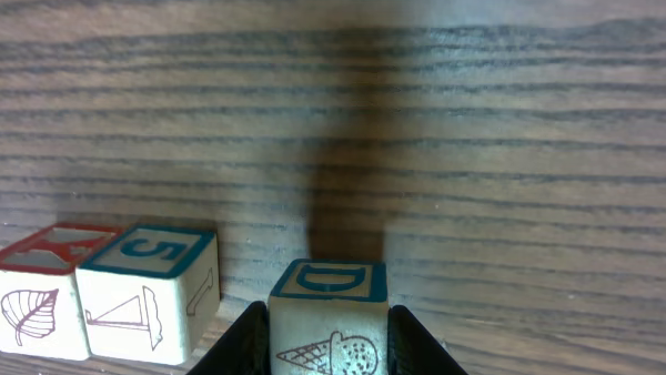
Question: Tell me how far into the scene the spot at pixel (197,176) sits, measured from the camera. Give it in mm.
Answer: 119

Question: I'm checking: the spot at pixel (476,287) further than 300 millimetres from the camera?
Answer: No

Question: How far into the scene is the spot at pixel (464,104), counting from the camera? Give it in mm.
Answer: 104

Question: dist the spot at pixel (476,287) to the spot at pixel (139,230)? Give it in mm.
Answer: 117

Question: Compute the depth difference, the spot at pixel (139,230) minus the spot at pixel (493,61). Give it in mm.
Answer: 23

